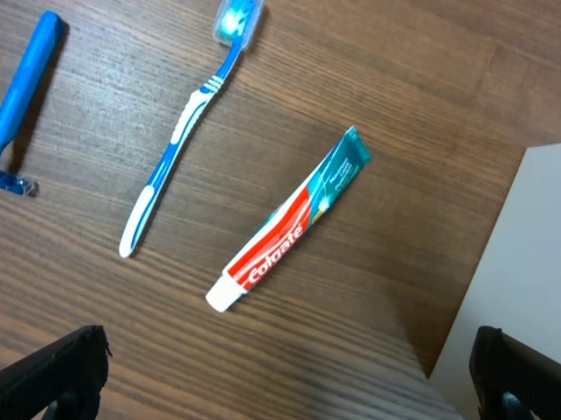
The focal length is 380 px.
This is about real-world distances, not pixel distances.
How far would I have to move to get from pixel (355, 344) to pixel (341, 264) in a straight line? Round it.
=> 0.06 m
How far would I have to move to get from pixel (303, 231) to pixel (217, 331) in a straight line? Round it.
=> 0.09 m
How far would I have to move to get from pixel (14, 64) to pixel (7, 347) in a straight line? Round it.
=> 0.18 m
What is the distance between the camera and pixel (7, 347)? Round it.
=> 0.25 m
For this image, determine the depth of pixel (217, 331). Round it.
=> 0.26 m
Checking: how far is pixel (134, 174) from my camera right now? Round it.
=> 0.25 m
Give the depth of pixel (341, 264) relative to the camera. Round it.
=> 0.26 m
Work out how far pixel (303, 231) is from the camera's viewpoint. Round it.
=> 0.24 m
